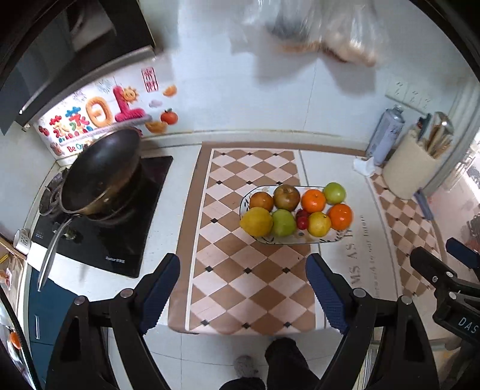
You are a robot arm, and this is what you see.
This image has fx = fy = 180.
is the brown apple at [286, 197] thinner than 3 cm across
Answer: Nope
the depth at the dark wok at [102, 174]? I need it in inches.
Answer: I'd estimate 18.4 in.
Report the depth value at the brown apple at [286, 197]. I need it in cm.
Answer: About 40.2 cm.
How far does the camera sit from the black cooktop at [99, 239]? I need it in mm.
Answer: Its depth is about 410 mm.
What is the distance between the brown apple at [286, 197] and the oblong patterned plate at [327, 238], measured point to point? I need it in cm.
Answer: Around 13.8 cm, point to point.
